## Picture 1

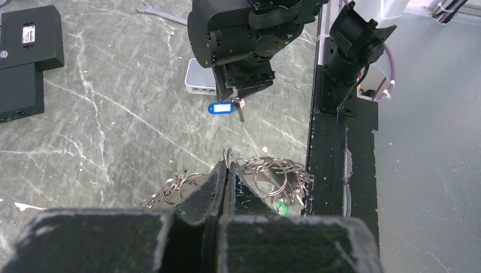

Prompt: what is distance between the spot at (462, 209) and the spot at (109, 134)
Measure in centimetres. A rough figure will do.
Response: ~61 centimetres.

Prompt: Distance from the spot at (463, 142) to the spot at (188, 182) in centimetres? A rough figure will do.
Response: ~51 centimetres.

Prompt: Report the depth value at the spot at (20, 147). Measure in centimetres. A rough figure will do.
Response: ~41 centimetres.

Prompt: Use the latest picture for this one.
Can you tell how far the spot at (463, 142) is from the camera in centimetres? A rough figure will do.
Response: ~45 centimetres.

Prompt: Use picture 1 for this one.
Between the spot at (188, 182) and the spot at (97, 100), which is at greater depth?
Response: The spot at (97, 100).

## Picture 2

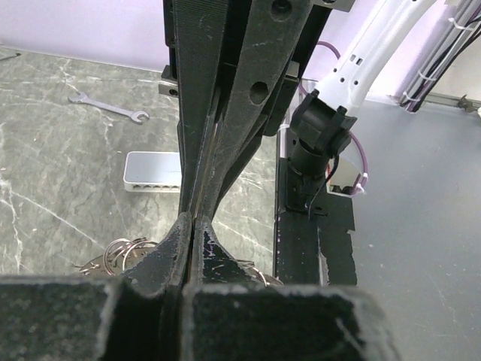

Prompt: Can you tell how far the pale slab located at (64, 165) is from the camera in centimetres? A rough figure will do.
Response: ~52 centimetres.

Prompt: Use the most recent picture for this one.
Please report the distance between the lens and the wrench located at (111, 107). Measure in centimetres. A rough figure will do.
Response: ~62 centimetres.

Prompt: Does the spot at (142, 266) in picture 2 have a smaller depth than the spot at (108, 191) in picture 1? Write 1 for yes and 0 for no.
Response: 1

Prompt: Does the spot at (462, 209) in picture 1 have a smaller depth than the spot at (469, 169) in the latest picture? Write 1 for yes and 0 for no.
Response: 1

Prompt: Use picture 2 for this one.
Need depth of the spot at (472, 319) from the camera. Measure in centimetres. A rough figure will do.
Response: ~47 centimetres.

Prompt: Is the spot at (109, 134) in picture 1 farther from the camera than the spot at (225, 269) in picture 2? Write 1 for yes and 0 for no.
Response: 1

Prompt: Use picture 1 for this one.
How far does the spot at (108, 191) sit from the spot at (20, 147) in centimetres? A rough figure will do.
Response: ~18 centimetres.

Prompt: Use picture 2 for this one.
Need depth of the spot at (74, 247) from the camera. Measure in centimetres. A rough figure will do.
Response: ~43 centimetres.

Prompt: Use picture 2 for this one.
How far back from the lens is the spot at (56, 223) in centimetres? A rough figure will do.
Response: ~45 centimetres.

